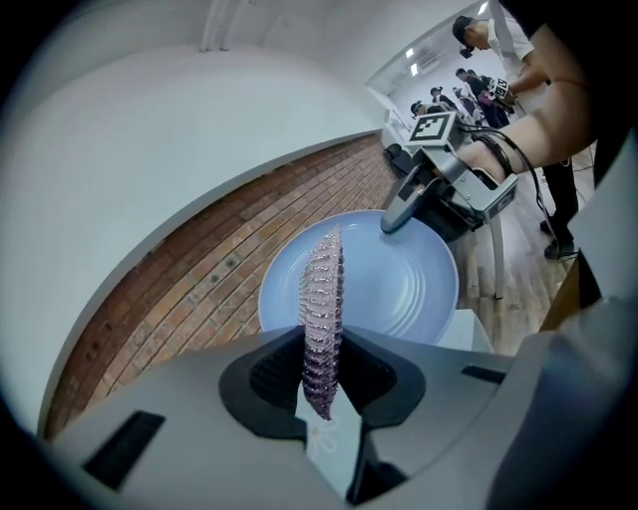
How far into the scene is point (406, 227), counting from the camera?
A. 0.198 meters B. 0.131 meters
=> A.
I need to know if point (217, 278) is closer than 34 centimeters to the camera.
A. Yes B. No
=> B.
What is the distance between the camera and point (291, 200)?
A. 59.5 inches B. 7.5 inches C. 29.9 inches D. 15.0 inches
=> C.
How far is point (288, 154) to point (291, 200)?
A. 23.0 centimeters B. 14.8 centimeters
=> A.
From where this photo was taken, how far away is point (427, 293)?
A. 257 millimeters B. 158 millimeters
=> B.
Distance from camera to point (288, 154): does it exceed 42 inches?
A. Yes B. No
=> B.
